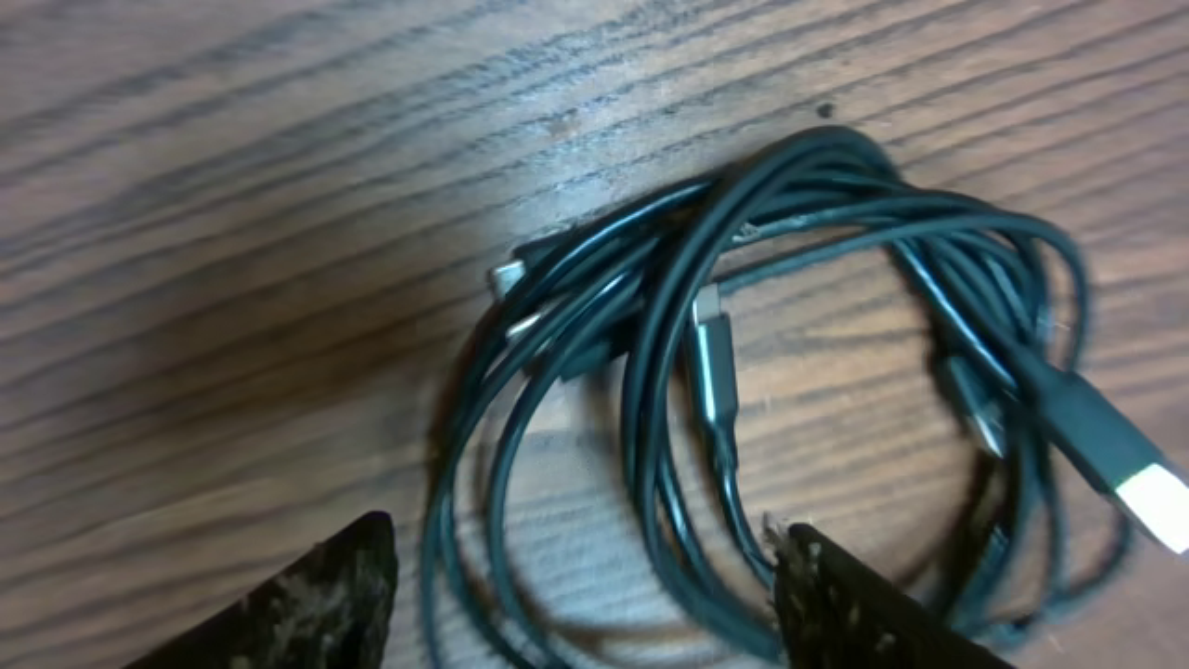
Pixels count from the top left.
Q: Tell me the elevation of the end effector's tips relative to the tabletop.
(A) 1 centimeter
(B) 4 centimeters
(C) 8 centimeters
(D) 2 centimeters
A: (B) 4 centimeters
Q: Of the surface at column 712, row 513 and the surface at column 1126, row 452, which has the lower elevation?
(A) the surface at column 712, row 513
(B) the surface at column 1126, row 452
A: (A) the surface at column 712, row 513
